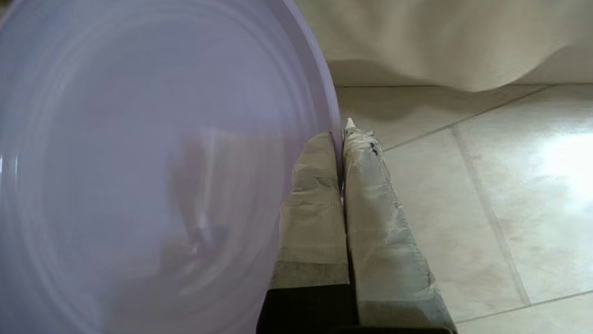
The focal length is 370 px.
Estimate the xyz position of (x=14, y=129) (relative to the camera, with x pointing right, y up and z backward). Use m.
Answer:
(-0.138, 0.018, -0.184)

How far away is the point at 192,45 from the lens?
163 mm

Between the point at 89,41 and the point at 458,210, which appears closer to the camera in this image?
the point at 89,41

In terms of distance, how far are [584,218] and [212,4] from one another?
66.4 cm

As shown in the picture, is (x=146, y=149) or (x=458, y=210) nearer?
(x=146, y=149)

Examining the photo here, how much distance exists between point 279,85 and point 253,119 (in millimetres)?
19

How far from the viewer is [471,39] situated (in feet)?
0.95

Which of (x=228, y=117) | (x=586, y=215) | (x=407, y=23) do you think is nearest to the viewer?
(x=228, y=117)

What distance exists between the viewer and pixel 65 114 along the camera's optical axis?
18.4cm

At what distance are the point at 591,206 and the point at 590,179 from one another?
42mm

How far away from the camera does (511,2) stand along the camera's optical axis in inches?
9.60

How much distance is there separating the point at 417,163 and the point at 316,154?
0.60 m

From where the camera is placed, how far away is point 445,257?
65.9cm

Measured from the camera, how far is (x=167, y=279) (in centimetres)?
17.3

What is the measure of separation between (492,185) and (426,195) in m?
0.11

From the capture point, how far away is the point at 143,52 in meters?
0.17

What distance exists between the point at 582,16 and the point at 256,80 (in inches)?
9.54

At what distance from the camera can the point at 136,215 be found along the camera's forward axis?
0.587 feet

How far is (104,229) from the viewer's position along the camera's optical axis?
18.1 cm

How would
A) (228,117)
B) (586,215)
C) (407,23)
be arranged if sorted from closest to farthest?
(228,117) < (407,23) < (586,215)

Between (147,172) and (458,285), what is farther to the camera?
(458,285)

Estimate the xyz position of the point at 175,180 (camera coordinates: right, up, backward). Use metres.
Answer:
(-0.056, -0.006, -0.174)

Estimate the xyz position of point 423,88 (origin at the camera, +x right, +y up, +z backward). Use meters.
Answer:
(0.229, 0.141, -0.660)
